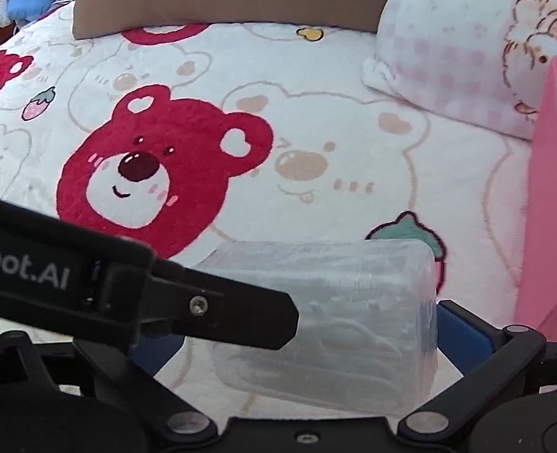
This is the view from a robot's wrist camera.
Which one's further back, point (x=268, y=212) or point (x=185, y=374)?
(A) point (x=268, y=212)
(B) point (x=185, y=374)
A
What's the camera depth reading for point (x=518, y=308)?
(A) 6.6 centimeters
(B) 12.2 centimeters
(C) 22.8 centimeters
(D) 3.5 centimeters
C
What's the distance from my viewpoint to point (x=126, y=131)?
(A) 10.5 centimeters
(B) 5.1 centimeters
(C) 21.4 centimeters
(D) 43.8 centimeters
D
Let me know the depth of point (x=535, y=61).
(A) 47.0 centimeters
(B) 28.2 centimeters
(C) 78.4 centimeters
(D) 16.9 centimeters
B
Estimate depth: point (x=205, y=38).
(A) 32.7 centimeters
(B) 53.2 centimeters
B
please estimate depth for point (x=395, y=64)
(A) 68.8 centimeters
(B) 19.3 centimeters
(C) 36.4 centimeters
C
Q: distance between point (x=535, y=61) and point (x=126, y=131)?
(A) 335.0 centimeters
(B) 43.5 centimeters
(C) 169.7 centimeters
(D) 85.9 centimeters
B
